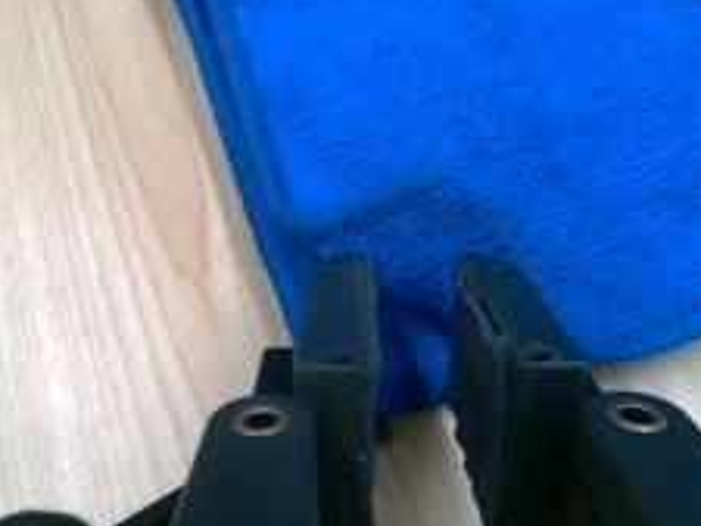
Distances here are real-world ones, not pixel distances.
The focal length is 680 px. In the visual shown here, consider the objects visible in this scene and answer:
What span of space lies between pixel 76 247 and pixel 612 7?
0.12 meters

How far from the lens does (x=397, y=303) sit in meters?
0.10

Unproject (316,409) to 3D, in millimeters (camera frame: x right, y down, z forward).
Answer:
(-4, 15, 70)

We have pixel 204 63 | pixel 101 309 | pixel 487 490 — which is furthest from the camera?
pixel 204 63

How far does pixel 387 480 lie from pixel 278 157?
57 mm

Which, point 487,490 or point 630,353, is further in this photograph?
point 630,353

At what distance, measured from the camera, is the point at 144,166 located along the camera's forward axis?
0.446ft

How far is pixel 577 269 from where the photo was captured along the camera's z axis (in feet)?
0.34

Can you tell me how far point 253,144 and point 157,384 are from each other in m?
0.04

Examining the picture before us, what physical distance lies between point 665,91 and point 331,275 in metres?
0.09

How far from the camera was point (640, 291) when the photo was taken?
12.0cm

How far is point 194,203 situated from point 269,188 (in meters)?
0.03

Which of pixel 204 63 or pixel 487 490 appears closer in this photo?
pixel 487 490

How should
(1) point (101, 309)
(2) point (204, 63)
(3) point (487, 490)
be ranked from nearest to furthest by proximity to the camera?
(3) point (487, 490) → (1) point (101, 309) → (2) point (204, 63)

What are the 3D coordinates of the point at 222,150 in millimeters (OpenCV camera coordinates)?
(-26, -23, 137)

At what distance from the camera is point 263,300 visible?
12.1 cm

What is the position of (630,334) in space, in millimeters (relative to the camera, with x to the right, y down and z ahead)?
(43, 11, 104)

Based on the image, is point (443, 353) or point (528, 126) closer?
point (443, 353)

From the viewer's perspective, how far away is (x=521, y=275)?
8.9 centimetres

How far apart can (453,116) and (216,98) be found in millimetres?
50

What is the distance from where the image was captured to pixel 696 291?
123 mm

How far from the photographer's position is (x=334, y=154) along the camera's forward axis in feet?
0.38

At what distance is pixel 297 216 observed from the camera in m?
0.11
